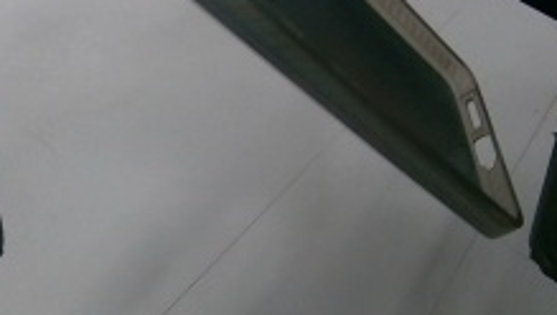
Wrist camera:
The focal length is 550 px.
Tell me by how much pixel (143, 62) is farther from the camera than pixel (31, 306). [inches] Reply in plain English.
4.1 inches, approximately.

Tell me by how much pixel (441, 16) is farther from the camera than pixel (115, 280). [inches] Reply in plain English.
8.0 inches, approximately.

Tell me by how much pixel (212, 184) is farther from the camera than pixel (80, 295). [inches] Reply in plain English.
2.2 inches, approximately.

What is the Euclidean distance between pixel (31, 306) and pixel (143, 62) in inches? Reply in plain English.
Estimated: 6.2 inches.

